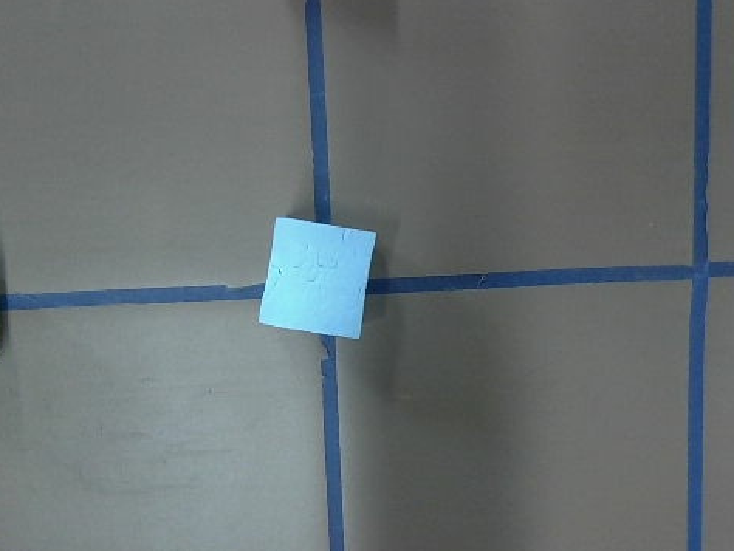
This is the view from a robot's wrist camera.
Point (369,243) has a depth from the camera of 40.0 cm.
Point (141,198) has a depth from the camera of 45.5 cm.
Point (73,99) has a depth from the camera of 45.1 cm.
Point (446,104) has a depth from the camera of 45.8 cm.
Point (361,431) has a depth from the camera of 46.8 cm.
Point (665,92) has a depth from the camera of 46.2 cm.
